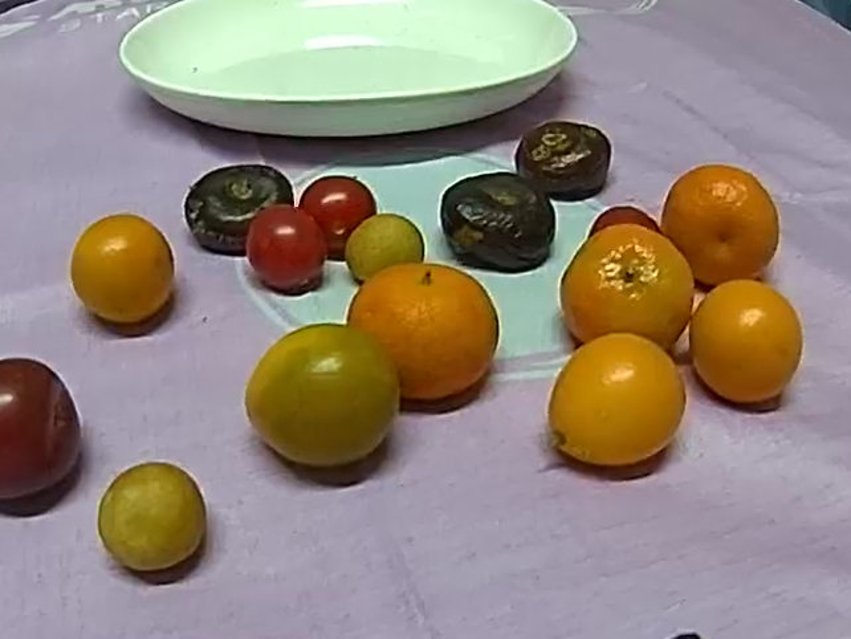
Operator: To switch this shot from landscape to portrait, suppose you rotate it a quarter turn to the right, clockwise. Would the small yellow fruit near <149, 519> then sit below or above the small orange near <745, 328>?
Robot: Above.
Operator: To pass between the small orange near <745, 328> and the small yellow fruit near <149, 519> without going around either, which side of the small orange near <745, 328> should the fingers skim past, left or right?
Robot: Left.
